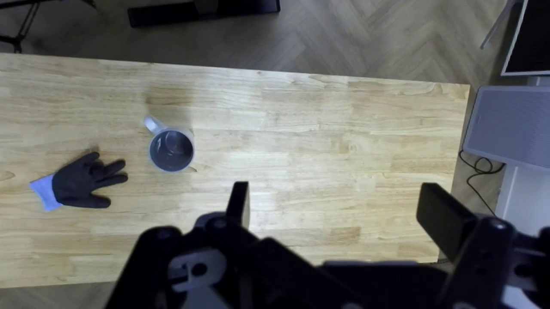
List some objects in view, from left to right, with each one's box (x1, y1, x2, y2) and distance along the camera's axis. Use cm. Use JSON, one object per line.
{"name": "black glove", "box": [52, 152, 128, 208], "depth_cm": 67.1}
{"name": "white mug", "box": [144, 115, 195, 172], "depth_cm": 69.3}
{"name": "black monitor", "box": [501, 0, 550, 76], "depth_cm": 141.1}

